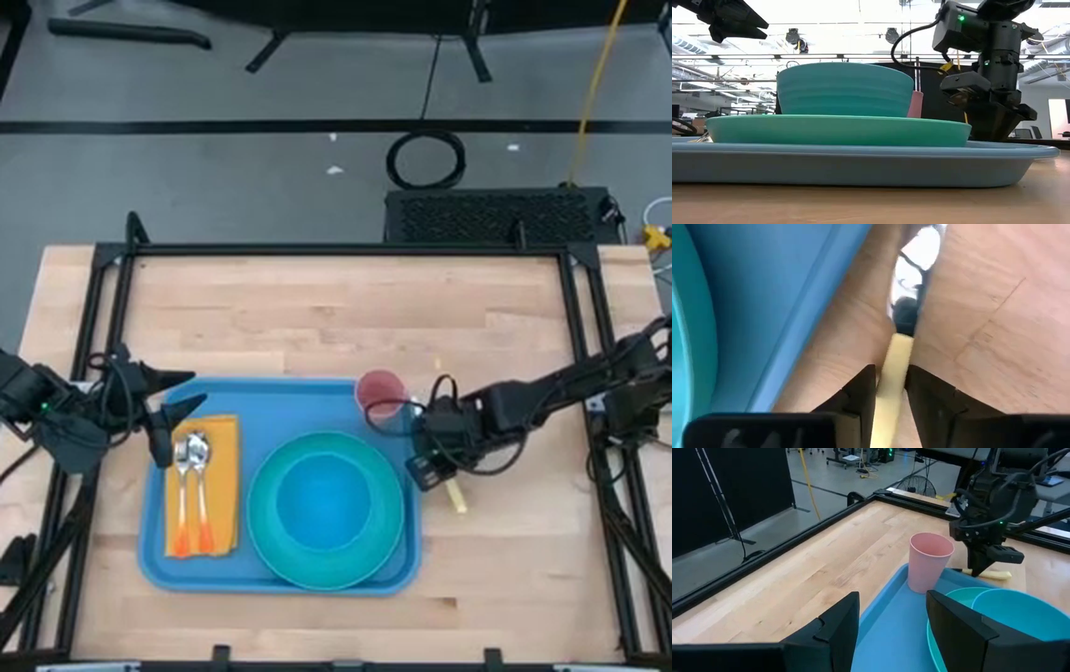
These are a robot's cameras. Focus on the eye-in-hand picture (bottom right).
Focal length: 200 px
Is the pink cup at [930, 561] still farther away than 4 in along the line the tool tip is pointing?
Answer:
Yes.
Does the pink cup at [930, 561] appear on the left or right relative to the tool tip?
Answer:
right
